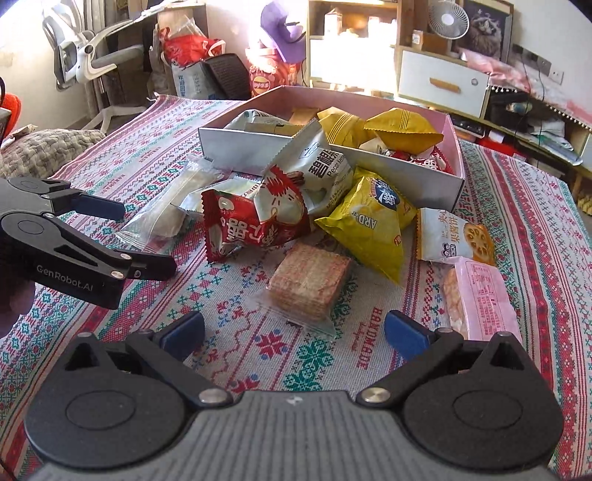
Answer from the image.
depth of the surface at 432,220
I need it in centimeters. The depth is 18.5 centimeters.
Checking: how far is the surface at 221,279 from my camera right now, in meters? It's roughly 0.171 meters from the lens.
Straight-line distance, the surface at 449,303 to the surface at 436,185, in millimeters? 93 millimeters or so.
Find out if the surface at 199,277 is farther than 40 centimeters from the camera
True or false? False.
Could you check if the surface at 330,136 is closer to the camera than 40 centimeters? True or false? True.
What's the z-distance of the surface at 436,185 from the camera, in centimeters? Around 18.8 centimeters.
